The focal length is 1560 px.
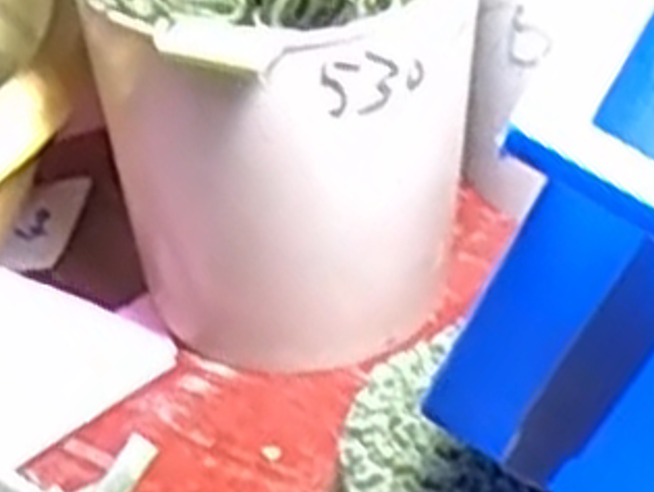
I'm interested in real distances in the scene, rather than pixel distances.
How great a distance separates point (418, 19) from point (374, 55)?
1.7cm

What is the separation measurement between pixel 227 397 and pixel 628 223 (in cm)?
22.0

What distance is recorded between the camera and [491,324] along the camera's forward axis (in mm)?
290

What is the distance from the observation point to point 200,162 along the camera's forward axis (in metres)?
0.443

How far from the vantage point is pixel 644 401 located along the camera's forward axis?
0.907 feet

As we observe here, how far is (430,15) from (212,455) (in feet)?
0.449

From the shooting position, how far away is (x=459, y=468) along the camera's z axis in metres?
0.348

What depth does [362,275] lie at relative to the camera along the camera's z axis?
17.59 inches

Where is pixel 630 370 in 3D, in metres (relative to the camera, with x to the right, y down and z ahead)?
(0.053, 0.022, 0.273)

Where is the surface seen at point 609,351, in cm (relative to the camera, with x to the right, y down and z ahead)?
(5.0, 1.9, 27.3)

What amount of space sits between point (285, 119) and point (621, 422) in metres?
0.153

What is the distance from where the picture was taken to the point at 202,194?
450mm

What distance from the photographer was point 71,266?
515 millimetres

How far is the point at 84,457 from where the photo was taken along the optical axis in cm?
43.7

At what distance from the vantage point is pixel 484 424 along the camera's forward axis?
297 mm

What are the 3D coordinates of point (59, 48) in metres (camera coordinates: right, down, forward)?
(-0.080, -0.059, 0.467)
